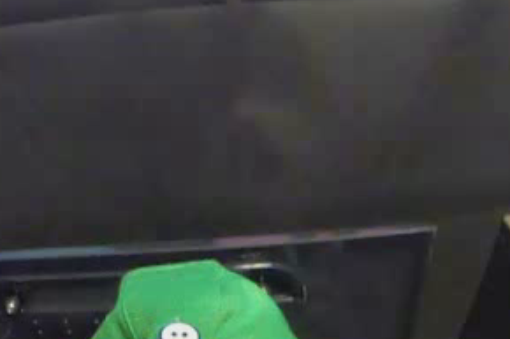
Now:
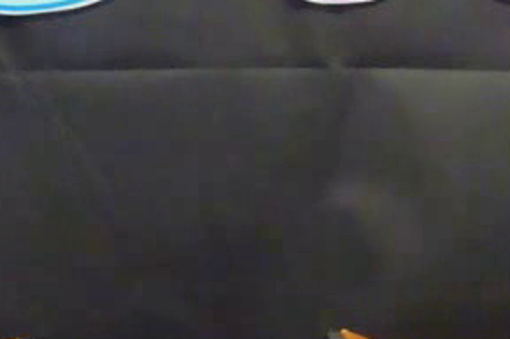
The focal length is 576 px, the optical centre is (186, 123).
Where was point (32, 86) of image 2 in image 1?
out of view
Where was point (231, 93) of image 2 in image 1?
[144, 35]
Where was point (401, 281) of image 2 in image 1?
[303, 179]
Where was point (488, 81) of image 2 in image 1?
[368, 9]
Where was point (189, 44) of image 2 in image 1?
out of view
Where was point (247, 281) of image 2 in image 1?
[173, 190]
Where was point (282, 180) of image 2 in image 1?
[194, 103]
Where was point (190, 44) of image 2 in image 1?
out of view
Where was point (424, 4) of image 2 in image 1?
out of view
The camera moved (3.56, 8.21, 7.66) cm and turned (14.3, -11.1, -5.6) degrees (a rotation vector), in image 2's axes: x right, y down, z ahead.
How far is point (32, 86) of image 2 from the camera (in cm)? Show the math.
In image 1: out of view, so can't triangulate
Estimated depth ≈ 56.0 cm
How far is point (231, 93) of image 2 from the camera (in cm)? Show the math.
In image 1: (144, 35)
Lens distortion: too large to triangulate
Estimated depth ≈ 55.5 cm
